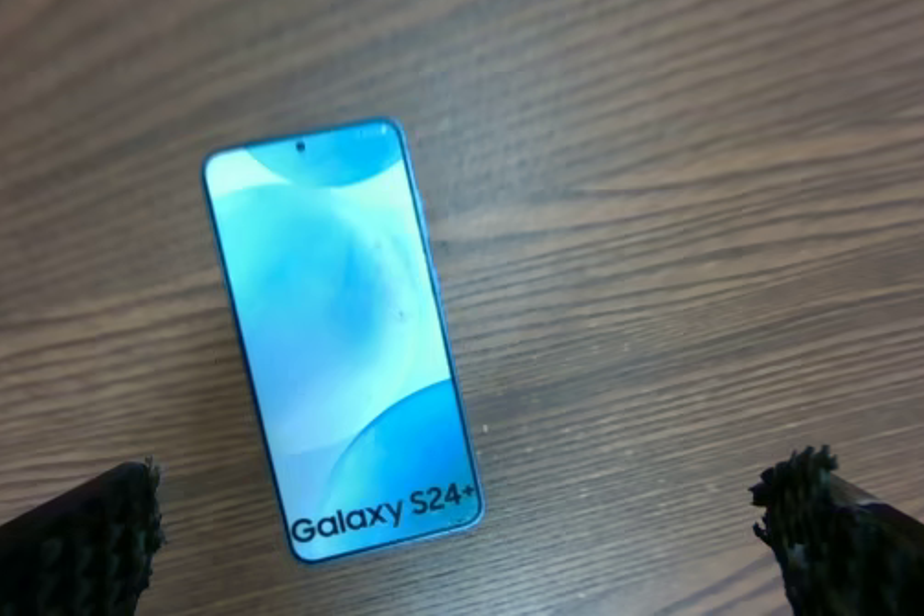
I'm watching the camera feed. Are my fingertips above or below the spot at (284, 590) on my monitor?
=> Above
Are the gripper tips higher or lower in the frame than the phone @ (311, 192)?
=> Lower
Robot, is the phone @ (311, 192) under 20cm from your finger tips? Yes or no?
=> Yes
